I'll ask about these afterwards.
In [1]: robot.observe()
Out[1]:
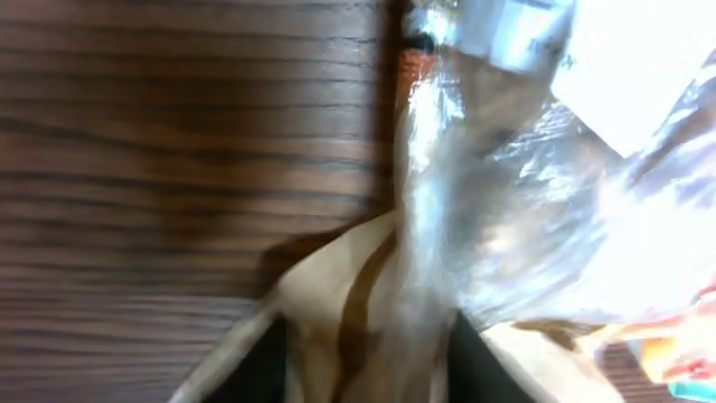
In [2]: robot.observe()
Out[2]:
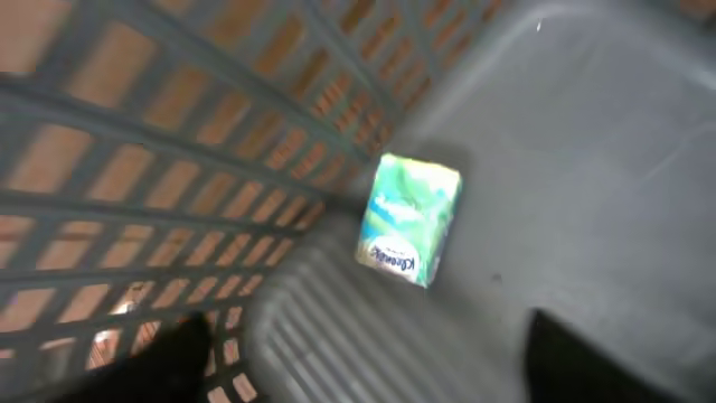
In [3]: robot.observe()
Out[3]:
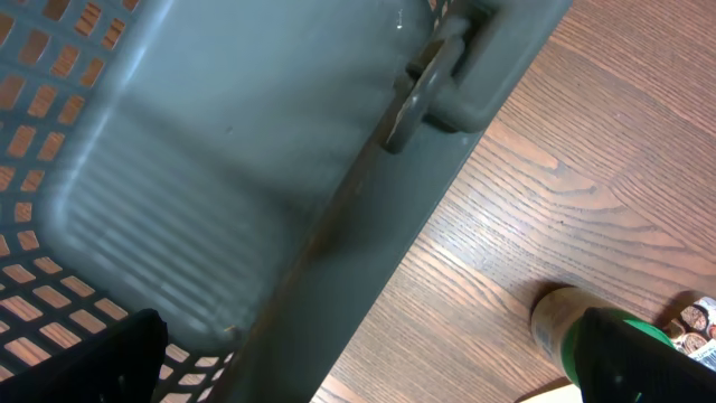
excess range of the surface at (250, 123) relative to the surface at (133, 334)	233 mm
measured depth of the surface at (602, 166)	318 mm
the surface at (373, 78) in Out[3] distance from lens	304 mm
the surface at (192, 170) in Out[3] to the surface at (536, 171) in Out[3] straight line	305 mm
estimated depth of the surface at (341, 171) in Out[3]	311 mm
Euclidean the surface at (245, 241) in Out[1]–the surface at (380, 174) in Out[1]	42 mm
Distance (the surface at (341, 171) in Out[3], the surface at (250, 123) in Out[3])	90 mm
